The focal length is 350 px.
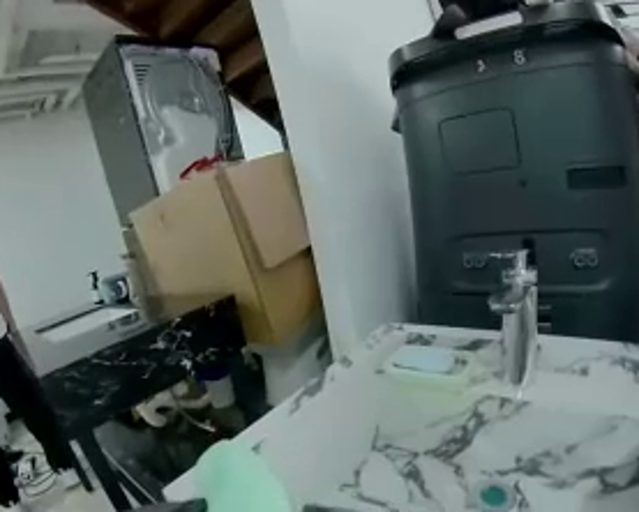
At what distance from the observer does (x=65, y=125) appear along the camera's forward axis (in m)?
2.54

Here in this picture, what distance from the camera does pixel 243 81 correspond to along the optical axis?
2.44 metres

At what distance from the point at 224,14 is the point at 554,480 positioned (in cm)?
251.8

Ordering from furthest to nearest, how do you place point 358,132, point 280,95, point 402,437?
point 358,132 > point 280,95 > point 402,437

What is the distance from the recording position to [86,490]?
1.17 meters

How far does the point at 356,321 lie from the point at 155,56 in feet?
4.81

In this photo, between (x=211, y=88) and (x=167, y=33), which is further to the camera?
(x=167, y=33)

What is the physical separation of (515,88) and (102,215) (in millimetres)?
3031

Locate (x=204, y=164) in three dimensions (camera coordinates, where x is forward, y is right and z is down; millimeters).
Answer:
(1213, -399, -335)

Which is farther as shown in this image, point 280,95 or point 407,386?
point 280,95

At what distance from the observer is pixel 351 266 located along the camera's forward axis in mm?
918

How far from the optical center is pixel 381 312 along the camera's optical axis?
3.369 feet

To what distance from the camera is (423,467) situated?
1.464ft

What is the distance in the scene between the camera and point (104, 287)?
116.9 centimetres

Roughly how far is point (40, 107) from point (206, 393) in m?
2.82

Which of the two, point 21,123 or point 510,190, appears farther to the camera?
point 21,123

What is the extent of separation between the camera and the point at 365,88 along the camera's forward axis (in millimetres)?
1053

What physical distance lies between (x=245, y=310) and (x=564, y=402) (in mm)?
719

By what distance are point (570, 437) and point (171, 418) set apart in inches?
49.58

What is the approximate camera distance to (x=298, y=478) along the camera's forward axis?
0.36 meters

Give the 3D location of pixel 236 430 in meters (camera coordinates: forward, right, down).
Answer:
(1.046, -0.273, 0.582)

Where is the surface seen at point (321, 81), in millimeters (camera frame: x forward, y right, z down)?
(885, 14, -445)

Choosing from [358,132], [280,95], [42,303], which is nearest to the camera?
[280,95]
